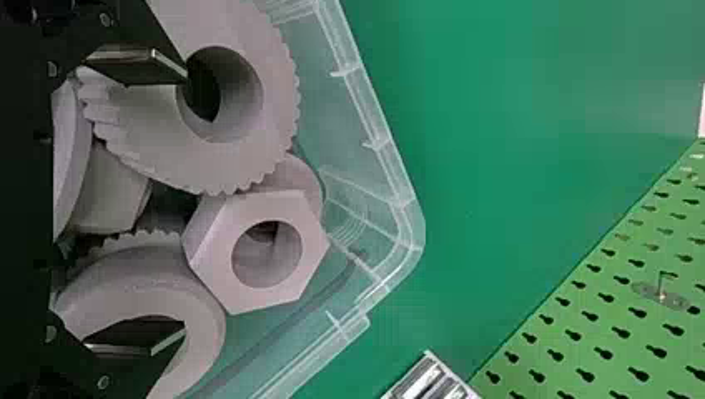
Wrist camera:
**Question:** Would you mind estimating how wide the gray hex nut seen at (255,271) is? Answer in millimetres. Answer in JSON.
**Answer:** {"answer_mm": 95}

**Question:** How far is the toothed gear seen at (221,155) away from the gray hex nut seen at (255,271)? Answer in millimetres. Answer in JSON.
**Answer:** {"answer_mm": 107}

**Question:** If I'm looking through this camera, how far away is the gray hex nut seen at (255,271)? Answer in millimetres. Answer in JSON.
**Answer:** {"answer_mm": 269}

